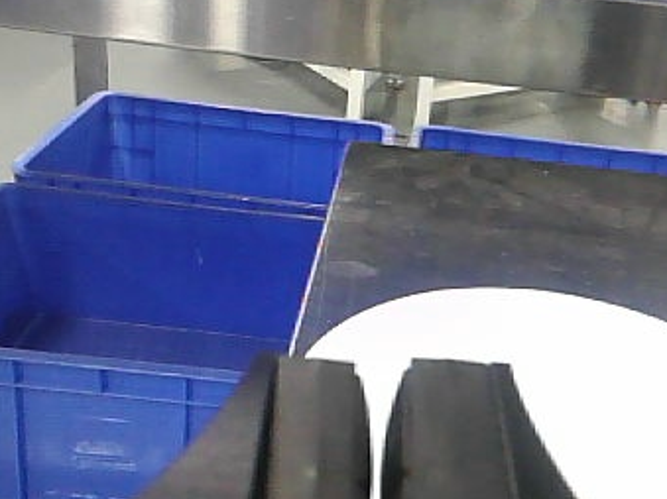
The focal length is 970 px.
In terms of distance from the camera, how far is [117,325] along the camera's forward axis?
1155 mm

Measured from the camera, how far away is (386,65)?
1.917ft

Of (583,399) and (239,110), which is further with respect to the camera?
(239,110)

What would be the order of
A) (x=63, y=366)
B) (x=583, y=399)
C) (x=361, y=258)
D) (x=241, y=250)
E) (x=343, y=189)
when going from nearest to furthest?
(x=583, y=399), (x=361, y=258), (x=343, y=189), (x=63, y=366), (x=241, y=250)

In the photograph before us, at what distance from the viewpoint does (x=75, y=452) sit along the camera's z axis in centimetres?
85.6

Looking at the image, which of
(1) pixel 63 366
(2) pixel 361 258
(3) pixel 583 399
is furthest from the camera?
(1) pixel 63 366

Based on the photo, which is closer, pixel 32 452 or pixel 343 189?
pixel 343 189

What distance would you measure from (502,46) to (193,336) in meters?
0.665

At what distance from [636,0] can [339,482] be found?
0.522 m

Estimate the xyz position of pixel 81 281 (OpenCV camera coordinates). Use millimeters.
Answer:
(-291, 37, 1146)

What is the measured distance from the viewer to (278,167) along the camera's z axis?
127.0 centimetres

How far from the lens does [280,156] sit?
49.75 inches

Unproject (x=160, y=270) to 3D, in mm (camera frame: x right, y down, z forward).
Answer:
(-199, 23, 1131)

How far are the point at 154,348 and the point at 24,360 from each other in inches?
12.48

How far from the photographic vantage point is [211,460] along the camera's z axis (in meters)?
0.092

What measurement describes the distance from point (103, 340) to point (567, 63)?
71.1 cm

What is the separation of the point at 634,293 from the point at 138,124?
3.004 ft

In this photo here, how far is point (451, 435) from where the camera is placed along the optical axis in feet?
0.312

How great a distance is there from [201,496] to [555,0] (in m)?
0.519

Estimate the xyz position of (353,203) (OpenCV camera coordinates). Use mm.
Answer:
(11, -25, 531)

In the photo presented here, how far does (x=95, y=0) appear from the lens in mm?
583

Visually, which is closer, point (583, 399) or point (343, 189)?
point (583, 399)

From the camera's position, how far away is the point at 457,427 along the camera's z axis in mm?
96
